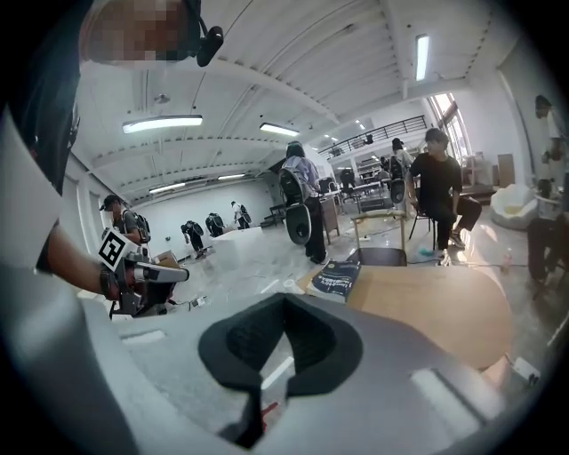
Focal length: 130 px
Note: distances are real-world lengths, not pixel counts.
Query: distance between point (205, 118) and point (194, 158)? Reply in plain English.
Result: distance from point (205, 118) to point (194, 158) is roughly 166.4 cm
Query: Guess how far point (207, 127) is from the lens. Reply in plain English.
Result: The depth of point (207, 127) is 217.6 cm.
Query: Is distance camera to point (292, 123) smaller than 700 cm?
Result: yes
